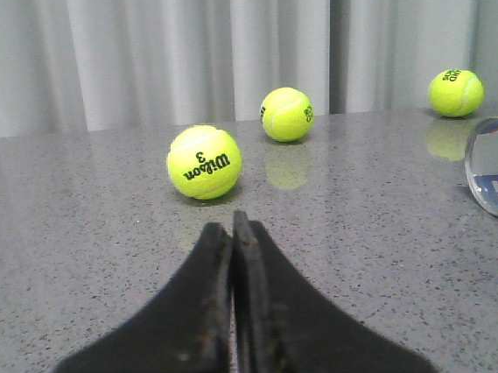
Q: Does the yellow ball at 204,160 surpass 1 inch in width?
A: Yes
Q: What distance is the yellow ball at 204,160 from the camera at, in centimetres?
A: Looks like 36.8 centimetres.
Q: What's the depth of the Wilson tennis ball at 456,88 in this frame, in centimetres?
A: It's 57.2 centimetres away.
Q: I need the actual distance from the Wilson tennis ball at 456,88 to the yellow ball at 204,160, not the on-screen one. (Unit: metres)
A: Approximately 0.391 metres.
